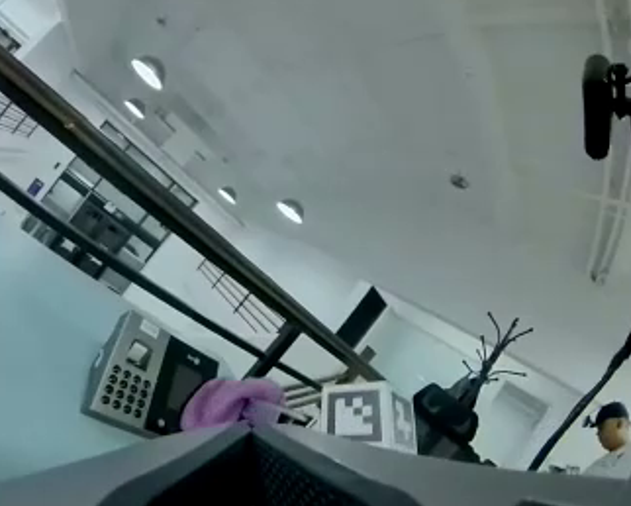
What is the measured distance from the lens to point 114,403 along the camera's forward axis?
236 millimetres

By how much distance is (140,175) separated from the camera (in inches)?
24.06

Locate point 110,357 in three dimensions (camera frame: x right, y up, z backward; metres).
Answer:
(-0.213, -0.111, -0.254)

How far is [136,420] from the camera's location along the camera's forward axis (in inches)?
9.65

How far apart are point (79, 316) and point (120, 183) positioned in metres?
0.356

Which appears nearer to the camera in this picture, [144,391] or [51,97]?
[144,391]

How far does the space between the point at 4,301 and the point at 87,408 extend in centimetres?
19.2

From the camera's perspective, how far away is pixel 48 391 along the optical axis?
0.205 meters

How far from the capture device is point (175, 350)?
331mm

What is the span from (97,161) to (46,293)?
34.8 centimetres

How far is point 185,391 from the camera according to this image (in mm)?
317

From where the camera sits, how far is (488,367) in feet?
4.416

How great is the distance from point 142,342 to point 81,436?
123mm

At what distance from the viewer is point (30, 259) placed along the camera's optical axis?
1.215 feet

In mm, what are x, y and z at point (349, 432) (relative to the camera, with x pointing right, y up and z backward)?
(36, -160, -243)

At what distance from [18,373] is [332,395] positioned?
1.044 ft

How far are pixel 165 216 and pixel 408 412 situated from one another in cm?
67.2

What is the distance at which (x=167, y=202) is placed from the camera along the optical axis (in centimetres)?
66.9

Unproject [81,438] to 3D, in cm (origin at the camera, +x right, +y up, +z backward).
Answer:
(-21.4, -17.7, -19.4)
